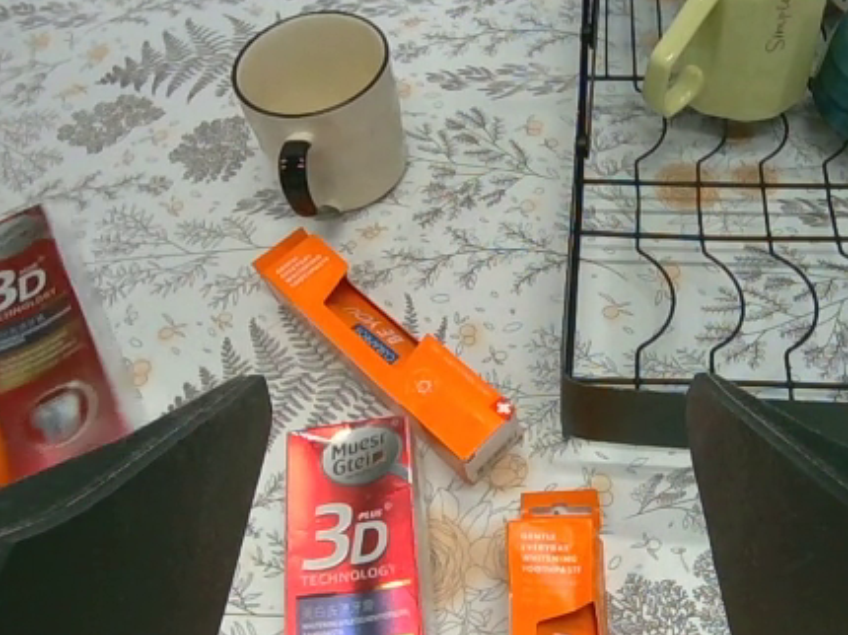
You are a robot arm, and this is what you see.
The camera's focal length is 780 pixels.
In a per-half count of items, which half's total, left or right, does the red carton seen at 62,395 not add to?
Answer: right
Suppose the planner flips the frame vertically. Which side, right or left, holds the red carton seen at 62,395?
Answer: left
